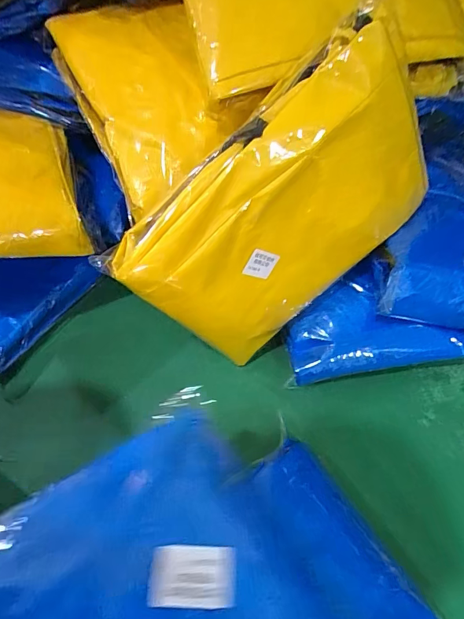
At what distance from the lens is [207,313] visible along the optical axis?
1.386ft

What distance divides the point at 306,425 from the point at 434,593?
8.21 inches

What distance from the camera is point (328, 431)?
50.1cm

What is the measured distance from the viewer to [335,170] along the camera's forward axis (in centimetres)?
38.4

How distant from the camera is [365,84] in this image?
341mm

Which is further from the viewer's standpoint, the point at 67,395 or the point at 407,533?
the point at 67,395

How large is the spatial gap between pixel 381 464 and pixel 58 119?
62.2 centimetres

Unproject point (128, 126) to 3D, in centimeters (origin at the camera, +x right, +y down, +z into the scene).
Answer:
(-11.7, -20.5, 44.6)

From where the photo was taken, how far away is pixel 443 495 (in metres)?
0.455

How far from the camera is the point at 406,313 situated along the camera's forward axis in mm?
485

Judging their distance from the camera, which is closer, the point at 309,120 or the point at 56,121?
the point at 309,120

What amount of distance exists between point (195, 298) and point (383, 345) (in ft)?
0.852

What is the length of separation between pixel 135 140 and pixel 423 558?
553 mm

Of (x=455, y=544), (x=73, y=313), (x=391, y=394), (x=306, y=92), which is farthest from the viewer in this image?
(x=73, y=313)

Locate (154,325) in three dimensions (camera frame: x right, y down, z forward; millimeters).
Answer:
(-116, 25, 595)

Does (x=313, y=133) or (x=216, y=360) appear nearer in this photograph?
(x=313, y=133)

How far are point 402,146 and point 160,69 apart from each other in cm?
30.3

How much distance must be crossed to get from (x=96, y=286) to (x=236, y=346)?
0.838ft

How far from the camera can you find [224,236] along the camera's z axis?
37.3cm

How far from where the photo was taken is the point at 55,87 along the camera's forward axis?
21.04 inches

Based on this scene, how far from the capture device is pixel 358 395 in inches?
20.64

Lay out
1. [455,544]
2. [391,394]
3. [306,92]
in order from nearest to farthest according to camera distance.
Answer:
[306,92]
[455,544]
[391,394]

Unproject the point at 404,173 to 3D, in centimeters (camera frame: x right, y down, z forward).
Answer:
(19.1, -15.1, 44.0)
